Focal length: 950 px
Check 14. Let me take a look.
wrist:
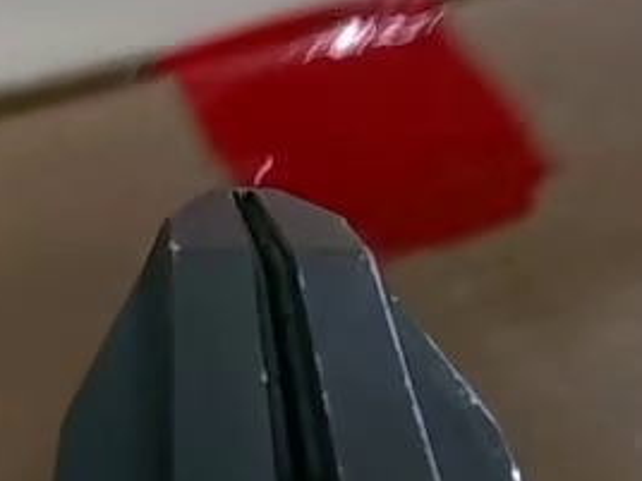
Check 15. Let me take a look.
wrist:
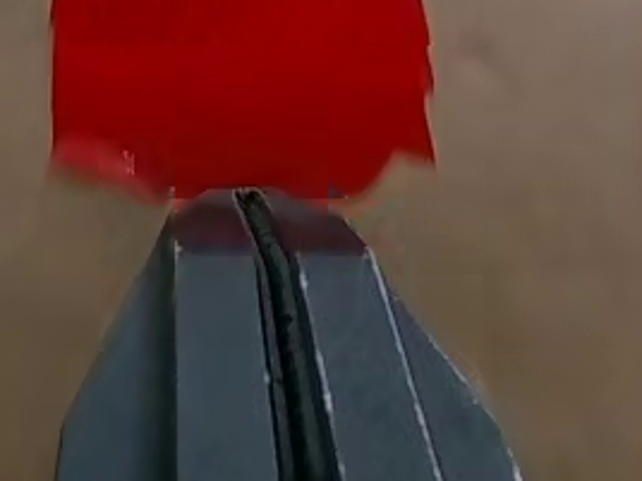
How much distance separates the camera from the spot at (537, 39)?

The depth is 13.1 centimeters.

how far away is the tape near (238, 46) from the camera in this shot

Roughly 11.9 centimeters.

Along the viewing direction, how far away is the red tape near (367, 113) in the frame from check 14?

Close to 13.3 centimeters.

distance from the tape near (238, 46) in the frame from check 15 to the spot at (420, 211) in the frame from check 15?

It's about 3.1 centimeters.

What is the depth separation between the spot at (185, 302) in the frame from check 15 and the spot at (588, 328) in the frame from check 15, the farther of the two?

Roughly 4.1 centimeters.

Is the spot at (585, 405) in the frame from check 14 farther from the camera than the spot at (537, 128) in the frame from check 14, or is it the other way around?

The spot at (537, 128) in the frame from check 14.

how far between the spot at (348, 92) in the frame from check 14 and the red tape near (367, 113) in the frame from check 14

0.5 centimeters or so.

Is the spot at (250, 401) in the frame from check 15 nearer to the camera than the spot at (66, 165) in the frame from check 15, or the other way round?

The spot at (250, 401) in the frame from check 15, by the look of it.

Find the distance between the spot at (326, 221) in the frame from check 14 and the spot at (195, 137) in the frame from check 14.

approx 4.9 centimeters

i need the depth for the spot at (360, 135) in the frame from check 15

It's 11.7 centimeters away.

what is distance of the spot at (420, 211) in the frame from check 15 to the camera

About 11.3 centimeters from the camera.

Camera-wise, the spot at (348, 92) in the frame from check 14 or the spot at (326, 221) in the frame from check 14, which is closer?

The nearer one is the spot at (326, 221) in the frame from check 14.

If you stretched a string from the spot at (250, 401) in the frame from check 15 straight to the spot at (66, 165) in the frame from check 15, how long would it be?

~5.8 centimeters

